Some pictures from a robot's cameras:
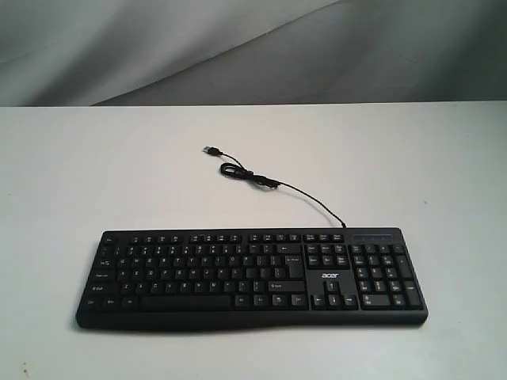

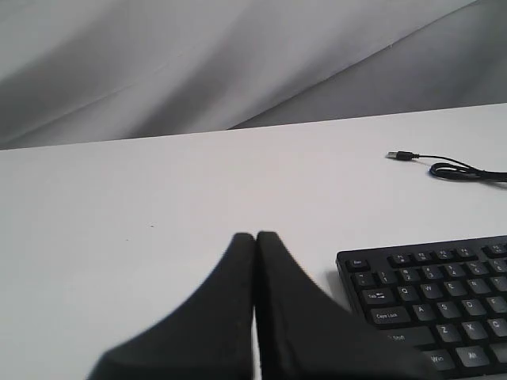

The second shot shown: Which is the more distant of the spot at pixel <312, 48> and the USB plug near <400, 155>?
The spot at pixel <312, 48>
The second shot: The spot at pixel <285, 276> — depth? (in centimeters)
About 9.3 cm
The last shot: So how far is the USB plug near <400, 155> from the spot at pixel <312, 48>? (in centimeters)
About 35.7 cm
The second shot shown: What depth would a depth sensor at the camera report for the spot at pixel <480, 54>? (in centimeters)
About 91.6 cm
